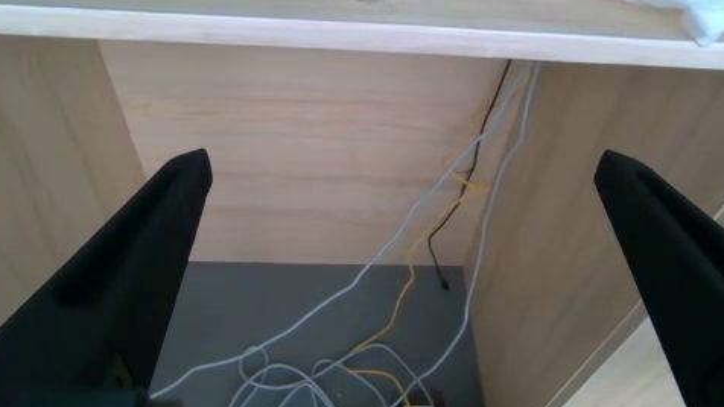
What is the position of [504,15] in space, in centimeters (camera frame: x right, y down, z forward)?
(9.2, -12.0, 32.5)

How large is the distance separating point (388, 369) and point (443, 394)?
0.130 m

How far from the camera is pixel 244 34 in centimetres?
30.9

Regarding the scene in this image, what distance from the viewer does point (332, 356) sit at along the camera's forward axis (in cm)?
118.7

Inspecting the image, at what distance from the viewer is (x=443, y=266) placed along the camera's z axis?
52.65 inches

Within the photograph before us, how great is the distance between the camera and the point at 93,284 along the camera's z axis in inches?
3.61

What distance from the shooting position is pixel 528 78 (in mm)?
880

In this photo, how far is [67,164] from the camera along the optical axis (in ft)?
2.637

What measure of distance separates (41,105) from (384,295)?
2.750 feet

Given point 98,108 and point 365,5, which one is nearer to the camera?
point 365,5

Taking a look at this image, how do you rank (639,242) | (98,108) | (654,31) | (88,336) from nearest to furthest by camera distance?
1. (88,336)
2. (639,242)
3. (654,31)
4. (98,108)

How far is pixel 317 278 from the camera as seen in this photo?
130.8 cm

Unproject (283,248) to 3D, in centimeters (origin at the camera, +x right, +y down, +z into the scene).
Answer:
(-19.2, 11.4, 129.1)

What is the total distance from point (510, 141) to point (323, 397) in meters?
0.670

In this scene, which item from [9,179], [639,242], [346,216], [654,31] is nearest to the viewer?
[639,242]

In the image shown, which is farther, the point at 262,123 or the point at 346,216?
the point at 346,216

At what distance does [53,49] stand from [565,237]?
2.633 ft

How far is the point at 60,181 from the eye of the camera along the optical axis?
0.788 meters

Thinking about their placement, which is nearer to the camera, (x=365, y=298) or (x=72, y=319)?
(x=72, y=319)

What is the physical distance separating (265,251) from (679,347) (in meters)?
1.237

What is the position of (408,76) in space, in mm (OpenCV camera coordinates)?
(85, -225, 910)

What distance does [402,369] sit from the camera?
1174mm

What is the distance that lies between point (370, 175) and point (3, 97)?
65.3 centimetres
